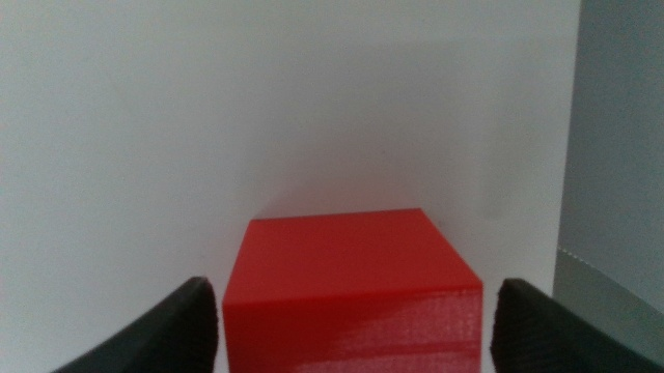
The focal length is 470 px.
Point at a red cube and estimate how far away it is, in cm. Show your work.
Location: (348, 280)
Endpoints: (226, 290), (482, 290)
Size in pixels = 482 - 226 = 256 px
Real size ≈ 5.2 cm
Distance from the camera = focal length · real size / size in pixels = 470 · 5.2 / 256 = 9.5 cm
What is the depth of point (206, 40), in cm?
13.0
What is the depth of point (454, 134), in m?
0.140
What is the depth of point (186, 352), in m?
0.097
